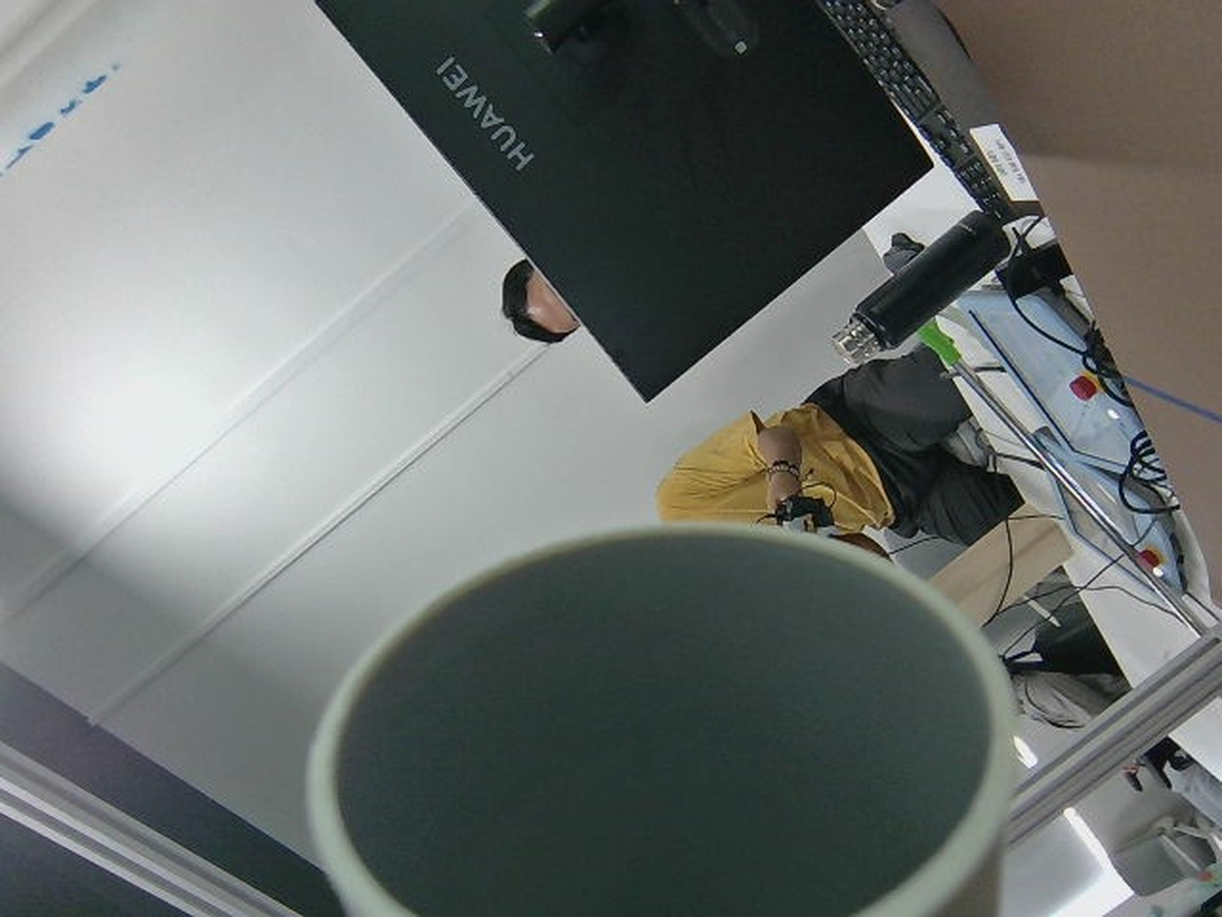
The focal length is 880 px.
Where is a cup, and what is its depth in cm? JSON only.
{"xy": [669, 721], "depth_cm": 14.5}
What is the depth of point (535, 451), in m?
2.688
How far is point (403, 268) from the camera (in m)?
2.457
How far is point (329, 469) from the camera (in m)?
2.586
